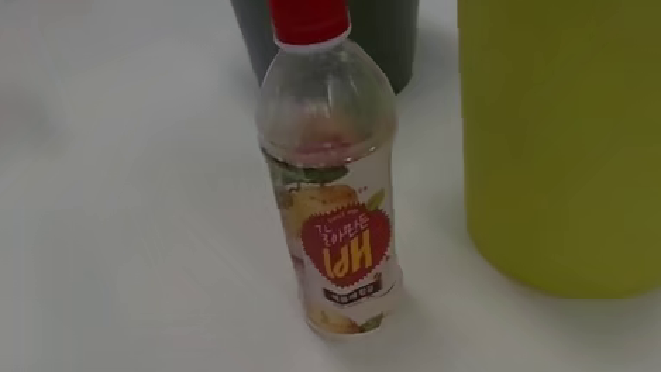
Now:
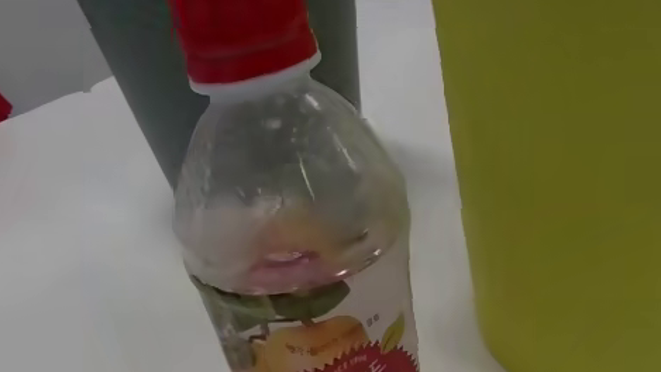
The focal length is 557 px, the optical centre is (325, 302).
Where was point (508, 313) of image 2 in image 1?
[479, 201]
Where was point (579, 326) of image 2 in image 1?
[519, 217]
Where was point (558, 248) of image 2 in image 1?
[508, 161]
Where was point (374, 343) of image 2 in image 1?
[361, 203]
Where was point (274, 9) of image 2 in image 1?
[325, 7]
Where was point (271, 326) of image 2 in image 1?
[302, 184]
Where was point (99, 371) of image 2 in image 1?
[182, 198]
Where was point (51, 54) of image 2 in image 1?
out of view
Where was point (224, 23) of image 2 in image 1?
[297, 13]
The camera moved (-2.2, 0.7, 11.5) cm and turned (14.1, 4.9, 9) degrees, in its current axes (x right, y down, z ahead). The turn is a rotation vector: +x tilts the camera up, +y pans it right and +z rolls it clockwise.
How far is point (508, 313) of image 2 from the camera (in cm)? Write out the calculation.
In image 1: (479, 201)
Lens distortion: small
Without the rotation = (479, 201) rotated by (-14.1, -4.9, -9) degrees = (420, 321)
Shift in x = 420 − 508 = -88 px
Pixels from centre = 420 − 325 = 95 px
Depth = (focal length × move right − pixels from centre × move ahead) ÷ shift = (557 × (-2.2) − 95 × 11.5) ÷ (-88) = (-1225.4 − 1092.5) ÷ (-88) = -2317.9 ÷ (-88) = 26.3 cm
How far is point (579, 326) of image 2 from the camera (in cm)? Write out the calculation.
In image 1: (519, 217)
Lens distortion: small
Without the rotation = (519, 217) rotated by (-14.1, -4.9, -9) degrees = (460, 330)
Shift in x = 460 − 579 = -119 px
Pixels from centre = 460 − 325 = 135 px
Depth = (focal length × move right − pixels from centre × move ahead) ÷ shift = (557 × (-2.2) − 135 × 11.5) ÷ (-119) = (-1225.4 − 1552.5) ÷ (-119) = -2777.9 ÷ (-119) = 23.3 cm
